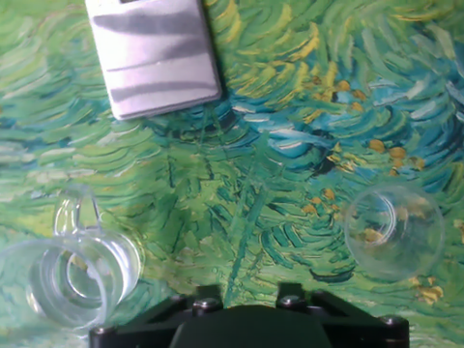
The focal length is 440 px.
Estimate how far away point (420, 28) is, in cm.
42.9
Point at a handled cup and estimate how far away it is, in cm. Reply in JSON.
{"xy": [125, 263], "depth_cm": 41.1}
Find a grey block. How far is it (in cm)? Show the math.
Pixel: (154, 53)
Endpoints: (99, 62), (210, 36)
Apparent span = sqrt((210 - 99)^2 + (62 - 36)^2) = 114 px
Actual span ≈ 10.8 cm
Distance from the camera = focal length * actual span / apparent span = 440 * 10.8 / 114 = 41.7 cm
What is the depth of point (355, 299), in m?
0.426
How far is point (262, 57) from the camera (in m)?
0.429
